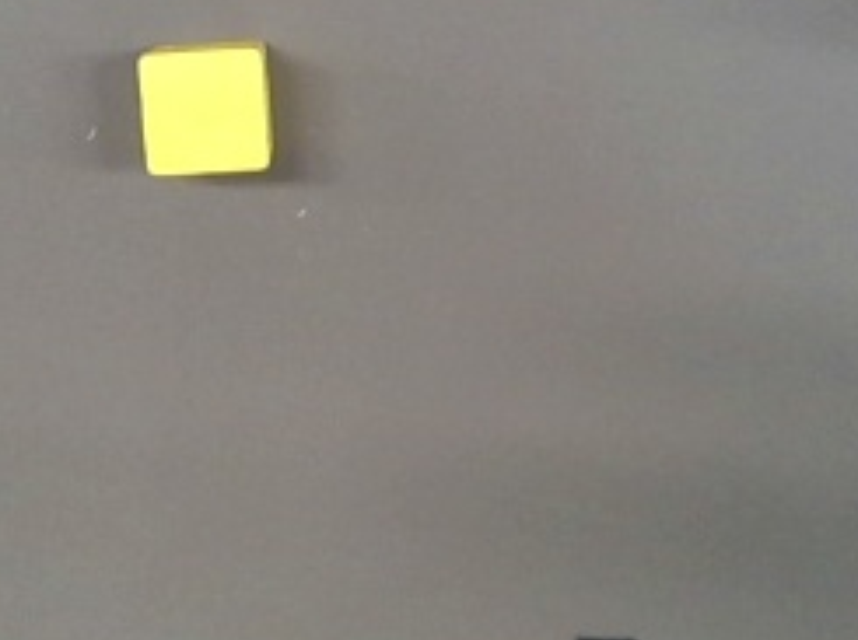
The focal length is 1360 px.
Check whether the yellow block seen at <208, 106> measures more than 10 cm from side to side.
no
